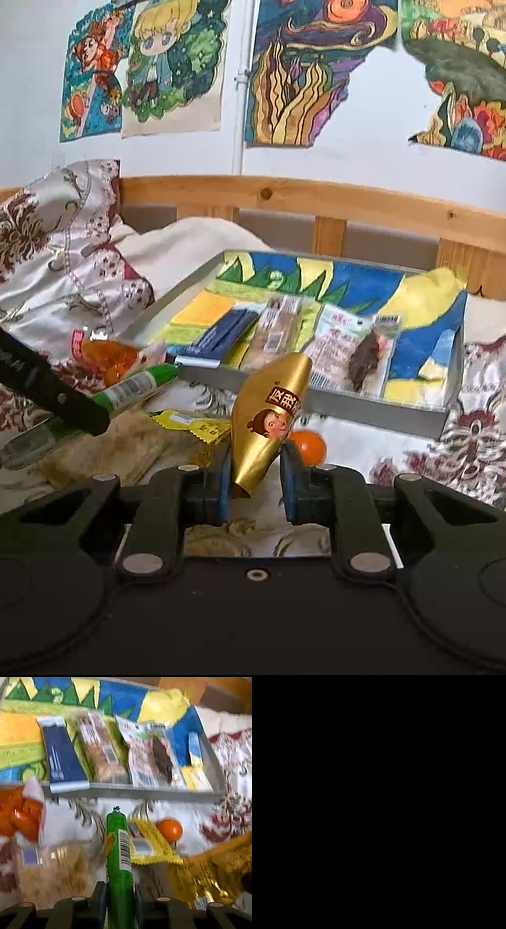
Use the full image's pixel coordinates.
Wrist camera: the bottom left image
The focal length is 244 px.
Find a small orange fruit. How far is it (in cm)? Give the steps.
Location: (170, 829)
Opposite edges: (164, 819), (178, 839)
Apparent span = sqrt((178 - 164)**2 + (839 - 819)**2) = 24 px
Actual span ~ 3.0 cm
Depth = focal length * actual span / apparent span = 244 * 3.0 / 24 = 30.5 cm
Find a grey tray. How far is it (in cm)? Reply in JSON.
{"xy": [139, 794], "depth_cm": 30.6}
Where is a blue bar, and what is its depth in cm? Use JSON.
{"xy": [62, 757], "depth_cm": 28.2}
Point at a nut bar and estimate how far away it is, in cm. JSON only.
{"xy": [103, 750], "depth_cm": 30.2}
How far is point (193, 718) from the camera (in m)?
0.400
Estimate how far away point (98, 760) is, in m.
0.293
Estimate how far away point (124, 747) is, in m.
0.337
